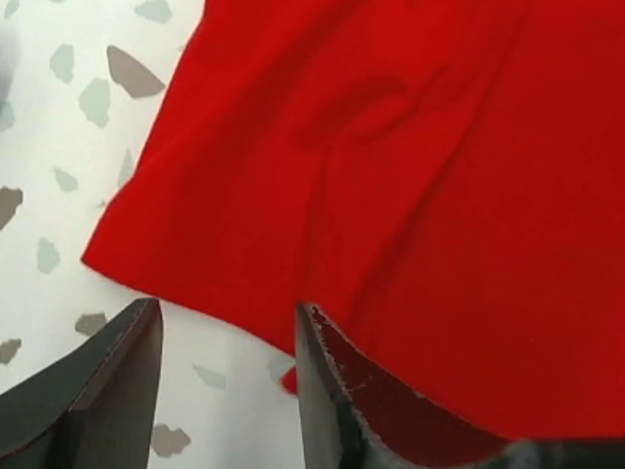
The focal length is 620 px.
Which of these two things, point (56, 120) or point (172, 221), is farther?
point (56, 120)

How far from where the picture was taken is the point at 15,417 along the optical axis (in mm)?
78

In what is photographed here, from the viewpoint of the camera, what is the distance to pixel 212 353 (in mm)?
217

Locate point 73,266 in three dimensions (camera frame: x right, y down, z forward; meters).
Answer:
(-0.089, 0.012, 0.226)

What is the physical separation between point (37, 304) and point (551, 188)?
0.185m

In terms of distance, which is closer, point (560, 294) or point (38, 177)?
point (560, 294)

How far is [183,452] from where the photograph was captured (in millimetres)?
220

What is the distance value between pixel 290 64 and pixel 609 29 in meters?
0.096

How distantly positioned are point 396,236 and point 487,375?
0.170ft

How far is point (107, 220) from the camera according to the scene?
0.206m

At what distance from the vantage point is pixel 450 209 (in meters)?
0.199

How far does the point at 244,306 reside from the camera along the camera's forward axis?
0.208m

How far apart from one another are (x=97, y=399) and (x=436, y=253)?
135 mm

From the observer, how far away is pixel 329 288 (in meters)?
0.205

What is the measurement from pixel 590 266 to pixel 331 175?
83mm

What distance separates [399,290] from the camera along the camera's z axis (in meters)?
0.203

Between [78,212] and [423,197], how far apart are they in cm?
12.5

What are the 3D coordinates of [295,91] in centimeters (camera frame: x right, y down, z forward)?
(-0.6, -4.7, 20.1)

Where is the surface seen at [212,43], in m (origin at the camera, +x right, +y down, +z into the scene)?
(-0.034, -0.064, 0.204)

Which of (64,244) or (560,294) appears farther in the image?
(64,244)

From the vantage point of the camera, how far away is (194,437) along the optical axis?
21.9 centimetres
